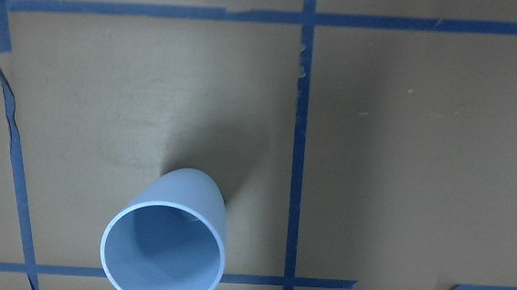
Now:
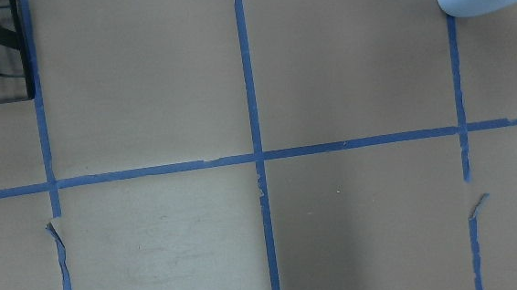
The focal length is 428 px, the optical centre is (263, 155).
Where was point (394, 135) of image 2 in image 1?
[515, 23]
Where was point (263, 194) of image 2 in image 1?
[304, 75]
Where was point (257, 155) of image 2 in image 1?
[306, 16]
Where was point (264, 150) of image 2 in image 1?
[318, 10]
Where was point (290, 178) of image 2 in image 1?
[347, 58]
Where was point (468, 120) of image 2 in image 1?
out of view
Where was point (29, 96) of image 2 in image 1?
out of view
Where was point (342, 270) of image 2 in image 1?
[384, 195]
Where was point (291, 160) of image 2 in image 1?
[356, 33]
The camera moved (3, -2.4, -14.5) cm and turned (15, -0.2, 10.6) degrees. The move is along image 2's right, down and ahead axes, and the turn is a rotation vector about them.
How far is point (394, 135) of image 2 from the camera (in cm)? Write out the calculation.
Match in image 1: (515, 23)
Lens distortion: small
With the camera's turn undone = (515, 23) rotated by (-15, 0.2, -10.6) degrees = (486, 97)
Parallax in x = 486 - 394 = 92 px
Pixels from centre = 486 - 263 = 223 px
Depth = (focal length * move right - pixels from centre * move ahead) / parallax = (428 * 3 - 223 * (-14.5)) / 92 = (1284 - (-3233.5)) / 92 = 4517.5 / 92 = 49.1 cm
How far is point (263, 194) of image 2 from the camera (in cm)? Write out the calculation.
Match in image 1: (304, 75)
Lens distortion: small
With the camera's turn undone = (304, 75) rotated by (-15, 0.2, -10.6) degrees = (300, 181)
Parallax in x = 300 - 263 = 37 px
Pixels from centre = 300 - 263 = 37 px
Depth = (focal length * move right - pixels from centre * move ahead) / parallax = (428 * 3 - 37 * (-14.5)) / 37 = (1284 - (-536.5)) / 37 = 1820.5 / 37 = 49.2 cm
